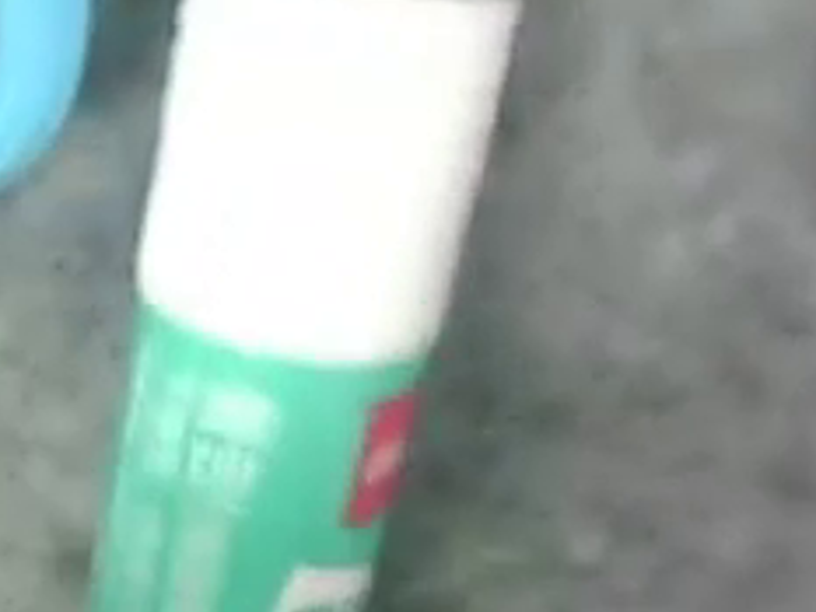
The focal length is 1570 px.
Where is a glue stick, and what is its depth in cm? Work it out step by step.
Location: (288, 463)
Opposite edges: (109, 477), (379, 537)
Span in pixels = sqrt((379 - 109)^2 + (537 - 477)^2) = 277 px
Physical span: about 2.0 cm
Depth = focal length * physical span / span in pixels = 1570 * 2.0 / 277 = 11.3 cm
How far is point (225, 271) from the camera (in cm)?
9.9
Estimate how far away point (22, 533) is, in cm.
12.6
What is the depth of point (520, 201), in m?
0.113
